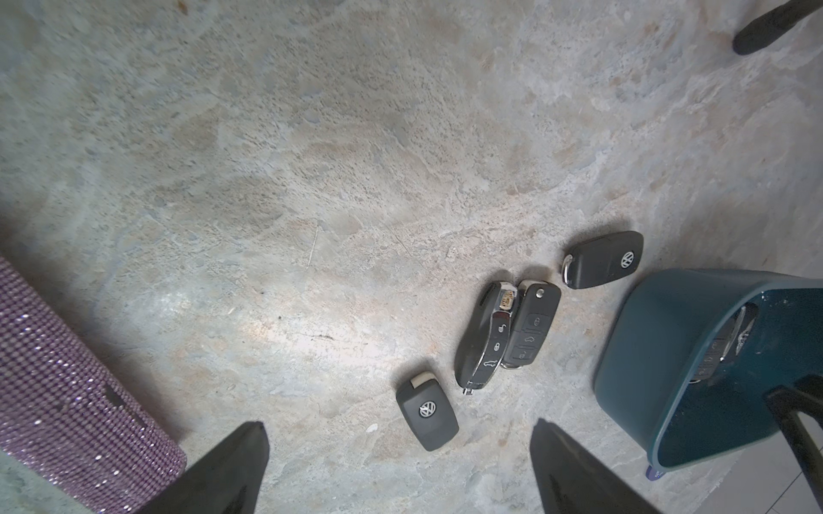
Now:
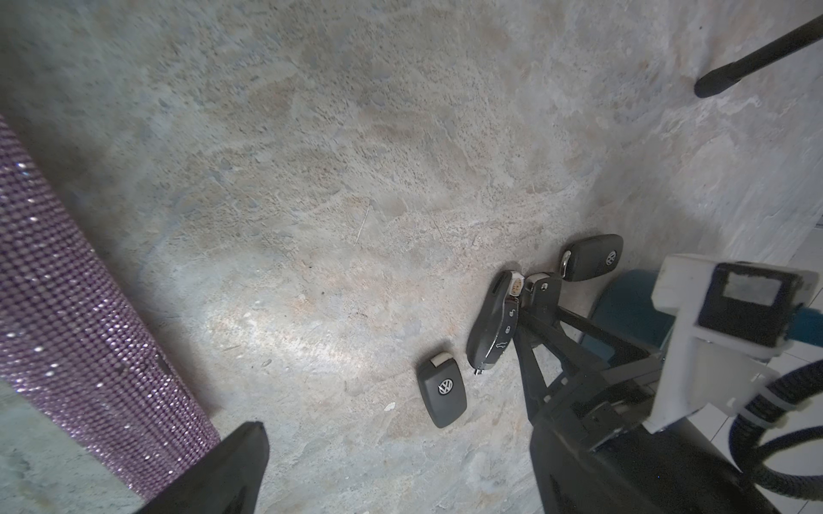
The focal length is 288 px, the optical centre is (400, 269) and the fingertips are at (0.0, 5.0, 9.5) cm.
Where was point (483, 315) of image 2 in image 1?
[470, 330]
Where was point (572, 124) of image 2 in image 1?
[559, 111]
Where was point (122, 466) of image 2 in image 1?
[76, 493]
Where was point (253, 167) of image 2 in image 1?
[187, 201]
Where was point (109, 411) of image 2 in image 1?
[51, 445]
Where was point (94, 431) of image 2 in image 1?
[41, 462]
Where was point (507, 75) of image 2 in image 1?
[464, 68]
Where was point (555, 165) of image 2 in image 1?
[541, 159]
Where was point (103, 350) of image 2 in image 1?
[39, 389]
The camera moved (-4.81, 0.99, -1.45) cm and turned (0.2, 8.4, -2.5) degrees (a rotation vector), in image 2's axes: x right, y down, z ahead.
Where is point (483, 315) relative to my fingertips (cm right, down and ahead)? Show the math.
In image 1: (470, 330)
Lens distortion: small
Corrected for the turn = (470, 330) rotated by (-0.2, -8.4, 2.5) degrees = (424, 332)
Shift in x = 424 - 483 = -59 px
Pixels from centre = 424 - 400 = 24 px
Depth = (focal length × move right - pixels from centre × move ahead) / shift = (288 × (-4.81) - 24 × (-1.45)) / (-59) = (-1385.28 - (-34.8)) / (-59) = -1350.48 / (-59) = 22.9 cm
Right of the camera ≈ 6.6 cm
Down from the camera ≈ 3.5 cm
From the fingertips = (right, down, depth) - fingertips = (6.6, 3.5, 22.9) - (0.0, 5.0, 9.5) = (6.6, -1.5, 13.4) cm
Between the fingers? no
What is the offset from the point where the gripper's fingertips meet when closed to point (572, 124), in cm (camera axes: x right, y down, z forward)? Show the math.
In image 1: (559, 111)
Lens distortion: small
Corrected for the turn = (559, 111) rotated by (-0.2, -8.4, 2.5) degrees = (514, 129)
Shift in x = 514 - 572 = -58 px
Pixels from centre = 514 - 400 = 114 px
Depth = (focal length × move right - pixels from centre × move ahead) / shift = (288 × (-4.81) - 114 × (-1.45)) / (-58) = (-1385.28 - (-165.3)) / (-58) = -1219.98 / (-58) = 21.0 cm
Right of the camera ≈ 12.6 cm
Down from the camera ≈ -10.0 cm
From the fingertips = (right, down, depth) - fingertips = (12.6, -10.0, 21.0) - (0.0, 5.0, 9.5) = (12.6, -15.0, 11.5) cm
Between the fingers? no
